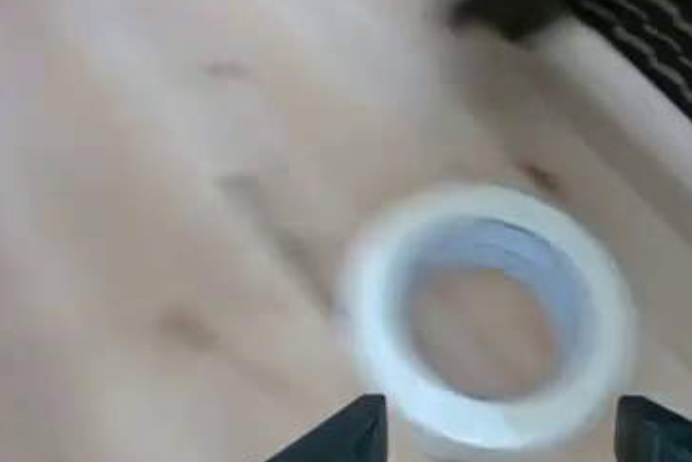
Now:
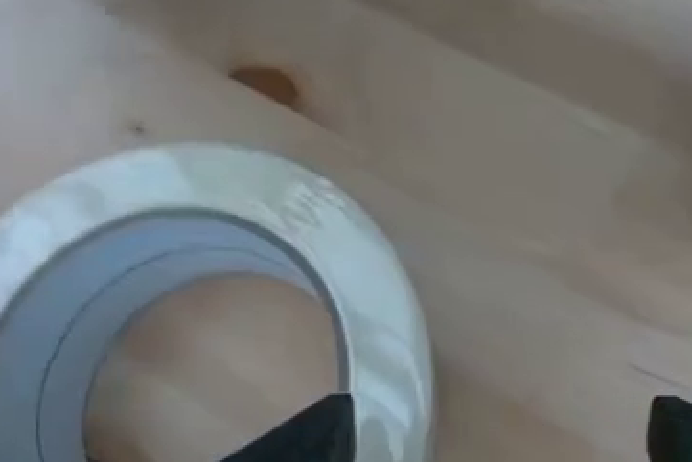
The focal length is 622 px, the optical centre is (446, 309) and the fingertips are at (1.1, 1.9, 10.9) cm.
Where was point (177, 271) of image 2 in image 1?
[483, 257]
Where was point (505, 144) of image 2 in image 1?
[660, 264]
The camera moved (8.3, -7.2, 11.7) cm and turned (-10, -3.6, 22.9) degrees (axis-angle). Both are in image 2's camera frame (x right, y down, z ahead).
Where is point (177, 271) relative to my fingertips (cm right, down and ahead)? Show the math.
In image 1: (483, 257)
Lens distortion: small
Without the rotation = (483, 257) rotated by (10, 3.6, -22.9) degrees = (477, 129)
Shift in x = 477 - 177 = 300 px
Pixels from centre = 477 - 446 = 31 px
Depth = (focal length * move right - pixels from centre * move ahead) / shift = (622 * 8.3 - 31 * 11.7) / 300 = (5162.6 - 362.7) / 300 = 4799.9 / 300 = 16.0 cm
Right of the camera = (x - centre x) * depth / focal length = (177 - 446) * 16.0 / 622 = -6.9 cm
Down from the camera = (y - centre y) * depth / focal length = (271 - 309) * 16.0 / 622 = -1.0 cm
Offset = (right, down, depth) - fingertips = (-6.9, -1.0, 16.0) - (1.1, 1.9, 10.9) = (-8.0, -2.9, 5.1) cm
Between the fingers? no
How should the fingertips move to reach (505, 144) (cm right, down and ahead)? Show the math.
In image 1: (660, 264)
Lens distortion: small
Without the rotation = (660, 264) rotated by (10, 3.6, -22.9) degrees = (654, 59)
Shift in x = 654 - 505 = 149 px
Pixels from centre = 654 - 446 = 208 px
Depth = (focal length * move right - pixels from centre * move ahead) / shift = (622 * 8.3 - 208 * 11.7) / 149 = (5162.6 - 2433.6) / 149 = 2729 / 149 = 18.3 cm
Right of the camera = (x - centre x) * depth / focal length = (505 - 446) * 18.3 / 622 = 1.7 cm
Down from the camera = (y - centre y) * depth / focal length = (144 - 309) * 18.3 / 622 = -4.9 cm
Offset = (right, down, depth) - fingertips = (1.7, -4.9, 18.3) - (1.1, 1.9, 10.9) = (0.6, -6.8, 7.4) cm
Between the fingers? no
